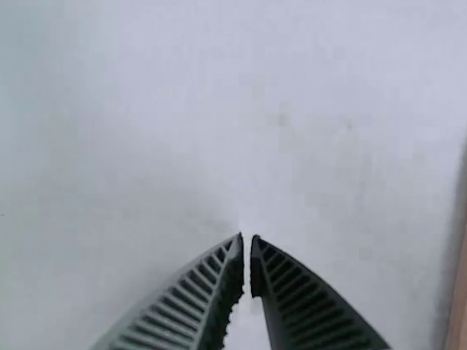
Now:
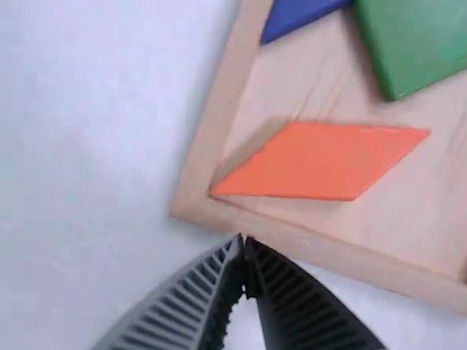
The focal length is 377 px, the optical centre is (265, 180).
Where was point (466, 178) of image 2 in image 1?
out of view
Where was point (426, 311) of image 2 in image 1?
out of view
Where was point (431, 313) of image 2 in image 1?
out of view
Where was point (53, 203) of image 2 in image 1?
[320, 220]
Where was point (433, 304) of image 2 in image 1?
out of view
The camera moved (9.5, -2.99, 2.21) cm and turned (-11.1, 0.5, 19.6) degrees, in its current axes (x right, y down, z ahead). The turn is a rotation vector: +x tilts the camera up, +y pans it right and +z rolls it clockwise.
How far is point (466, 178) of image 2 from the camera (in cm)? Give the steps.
In image 1: out of view, so can't triangulate
Depth by eye ≈ 13.6 cm
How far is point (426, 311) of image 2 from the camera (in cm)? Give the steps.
In image 1: out of view, so can't triangulate
Depth by eye ≈ 13.9 cm
